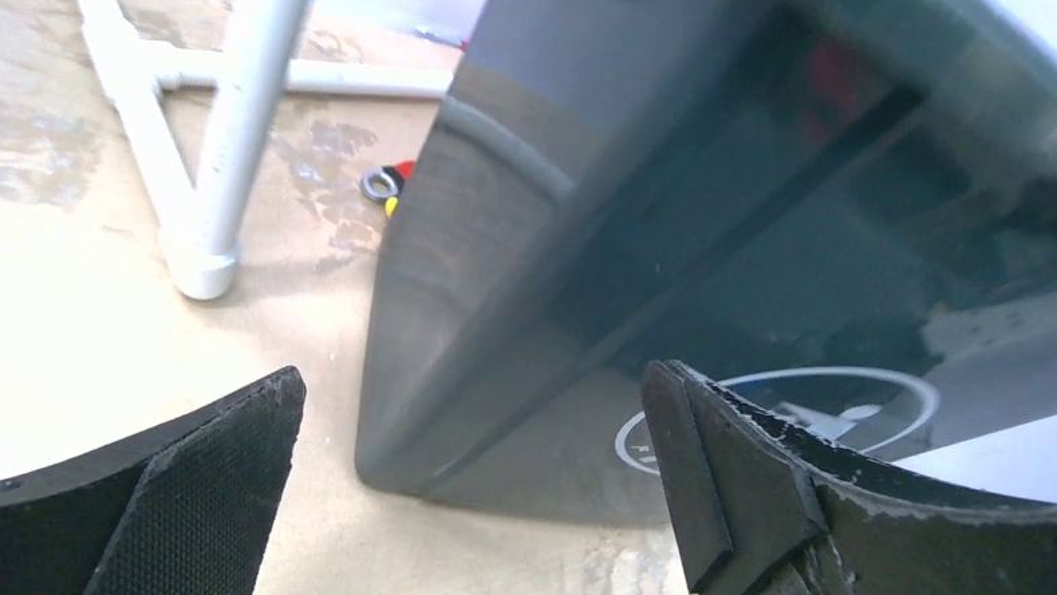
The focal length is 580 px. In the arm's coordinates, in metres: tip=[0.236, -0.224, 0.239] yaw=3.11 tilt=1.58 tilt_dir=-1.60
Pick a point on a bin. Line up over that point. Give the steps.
Bin: at (740, 186)
Where the gripper would land: (288, 585)
Offset right in the picture ≈ 0.047 m
Offset up in the picture ≈ 0.040 m
Picture right, in the arm's axes = (cos(yaw), sin(yaw)) = (cos(3.11), sin(3.11)) = (-1.000, 0.032)
Picture up, in the arm's axes = (-sin(yaw), cos(yaw)) = (-0.032, -1.000)
Move = offset right × picture right + offset up × picture up = 0.047 × (-1.000, 0.032) + 0.040 × (-0.032, -1.000) = (-0.048, -0.038) m
Target = tip + move = (0.236, -0.224) + (-0.048, -0.038) = (0.188, -0.262) m
Distance to move = √((-0.048)² + (-0.038)²) = 0.061 m
Lined up already (within 0.02 m)? 0.061 ≥ 0.02, so no
